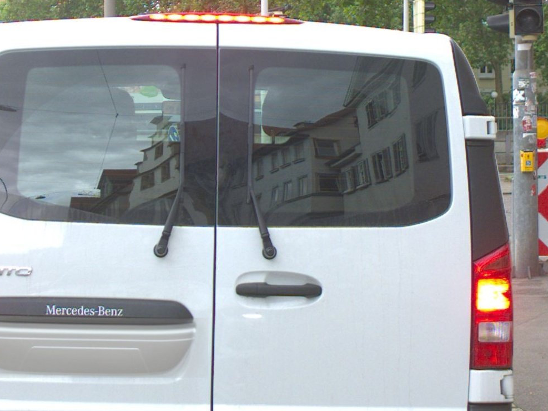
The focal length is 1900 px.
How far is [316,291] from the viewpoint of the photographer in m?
5.48

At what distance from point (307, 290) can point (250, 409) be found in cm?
37

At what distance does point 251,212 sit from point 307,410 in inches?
23.0

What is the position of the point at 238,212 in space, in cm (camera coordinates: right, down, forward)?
(-10, 2, 547)

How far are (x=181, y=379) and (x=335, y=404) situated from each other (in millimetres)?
448

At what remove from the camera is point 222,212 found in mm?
5397

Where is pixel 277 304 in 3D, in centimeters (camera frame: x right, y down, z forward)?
(1, 28, 541)

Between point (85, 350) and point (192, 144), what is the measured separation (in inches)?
26.5

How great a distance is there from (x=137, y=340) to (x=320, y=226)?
24.4 inches

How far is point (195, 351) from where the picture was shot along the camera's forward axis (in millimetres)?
5435

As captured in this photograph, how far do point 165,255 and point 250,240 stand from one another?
25 centimetres

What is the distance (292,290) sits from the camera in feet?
17.9

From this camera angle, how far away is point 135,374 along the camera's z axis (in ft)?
17.8

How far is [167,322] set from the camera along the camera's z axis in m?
5.42

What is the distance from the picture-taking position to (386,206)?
549 centimetres

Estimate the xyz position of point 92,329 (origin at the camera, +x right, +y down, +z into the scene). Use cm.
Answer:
(-51, 35, 541)

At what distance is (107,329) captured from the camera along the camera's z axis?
542 cm

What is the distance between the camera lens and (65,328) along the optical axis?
540 cm
